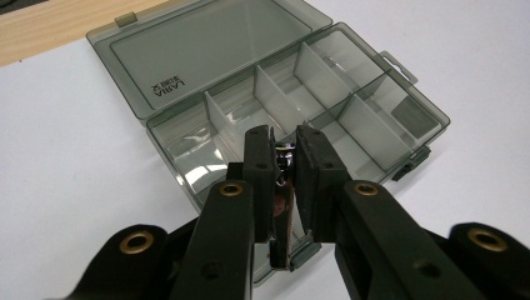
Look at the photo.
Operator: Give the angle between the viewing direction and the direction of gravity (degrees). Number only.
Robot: 25
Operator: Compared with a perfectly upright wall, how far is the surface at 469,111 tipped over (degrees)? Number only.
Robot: 90
